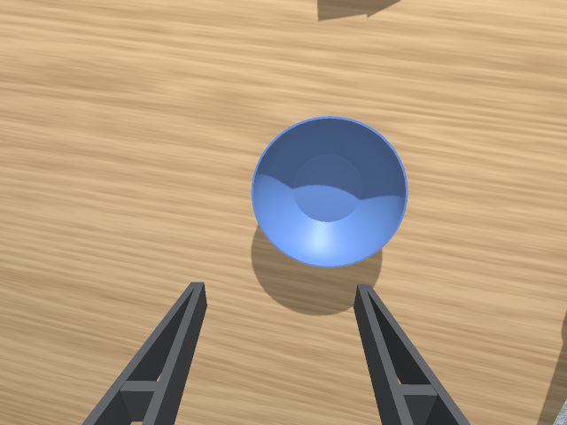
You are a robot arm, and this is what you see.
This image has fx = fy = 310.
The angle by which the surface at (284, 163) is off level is 41°.
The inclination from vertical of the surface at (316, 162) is 90°.
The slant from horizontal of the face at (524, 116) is 0°.
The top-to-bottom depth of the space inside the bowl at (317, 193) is 33 mm.
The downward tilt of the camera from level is 72°.
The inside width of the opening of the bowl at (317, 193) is 124 mm.
